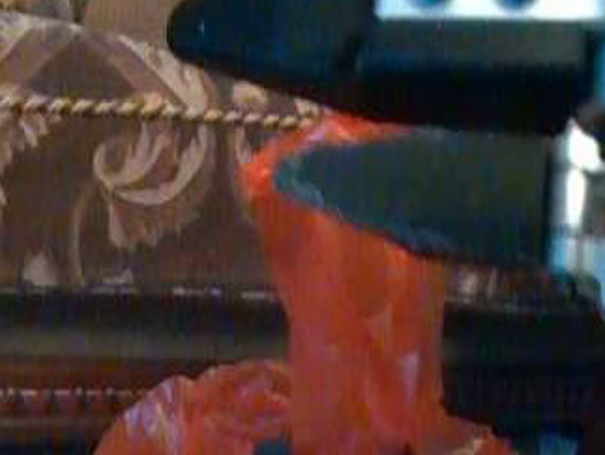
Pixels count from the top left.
- Estimate how far from the lens the spot at column 486, row 343 is. [millimeters] Answer in JSON.
- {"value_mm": 1013}
- The spot at column 60, row 373 vs the spot at column 6, row 212, which is nearer the lens? Answer in JSON.
- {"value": "spot at column 6, row 212"}
- Is the spot at column 135, row 100 more than 1200 millimeters from where the picture was taken? Answer in JSON.
- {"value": false}
- What's the camera depth reading for the spot at column 29, row 371, in millimeters? Answer in JSON.
- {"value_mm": 766}
- what is distance of the spot at column 14, row 414 to the camera
[millimeters] Answer in JSON.
- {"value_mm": 761}
